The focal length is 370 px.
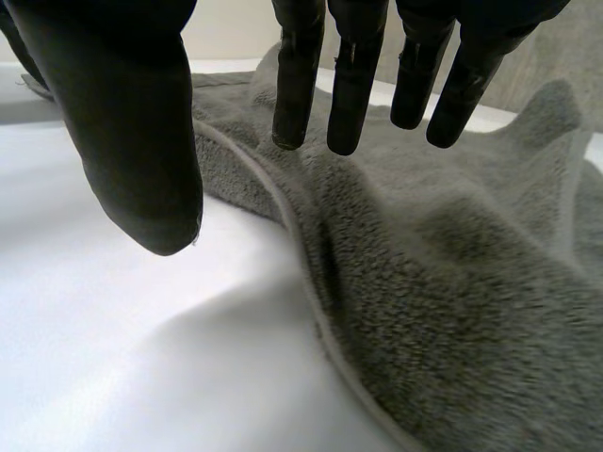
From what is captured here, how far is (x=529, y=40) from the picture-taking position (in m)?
0.609

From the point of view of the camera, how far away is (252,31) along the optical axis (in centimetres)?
87.4

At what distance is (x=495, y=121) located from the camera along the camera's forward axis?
57.3 centimetres

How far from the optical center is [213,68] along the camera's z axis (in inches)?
28.16

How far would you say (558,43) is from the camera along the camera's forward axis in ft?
1.922

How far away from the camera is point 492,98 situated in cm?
67.2

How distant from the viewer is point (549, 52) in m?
0.596
